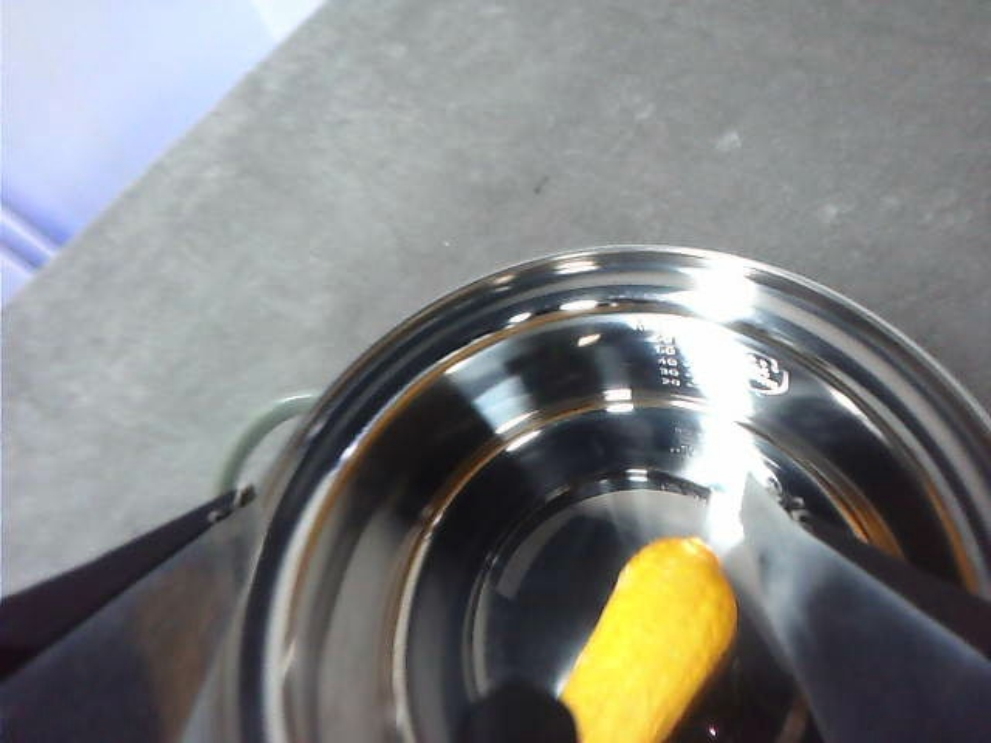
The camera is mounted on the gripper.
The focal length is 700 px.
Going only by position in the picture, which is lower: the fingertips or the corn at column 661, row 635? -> the corn at column 661, row 635
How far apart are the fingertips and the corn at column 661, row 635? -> 12.3 centimetres
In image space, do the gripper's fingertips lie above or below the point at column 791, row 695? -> above
